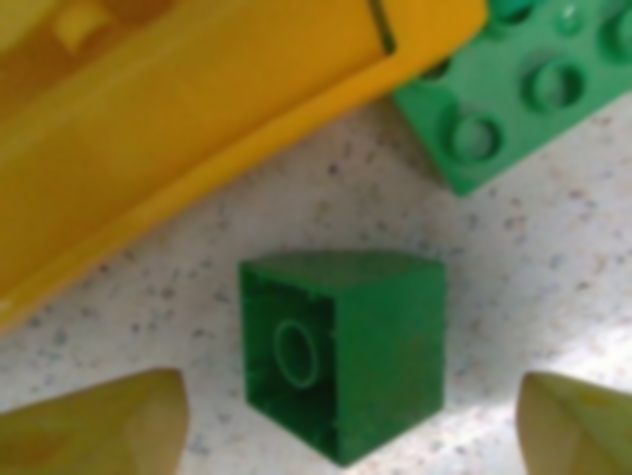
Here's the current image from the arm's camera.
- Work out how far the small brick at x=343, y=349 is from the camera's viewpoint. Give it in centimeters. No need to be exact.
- approximately 8 cm
